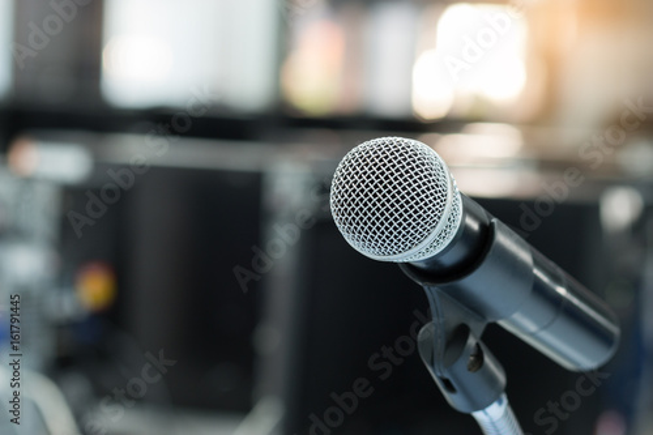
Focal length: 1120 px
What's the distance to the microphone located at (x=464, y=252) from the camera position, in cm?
47.5cm
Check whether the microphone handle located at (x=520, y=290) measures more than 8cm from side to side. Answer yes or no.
no
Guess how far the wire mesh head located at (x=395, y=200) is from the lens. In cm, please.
44.5cm
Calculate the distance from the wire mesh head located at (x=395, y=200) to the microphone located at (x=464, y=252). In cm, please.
4.8cm
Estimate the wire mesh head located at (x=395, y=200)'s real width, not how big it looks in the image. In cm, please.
4.9cm
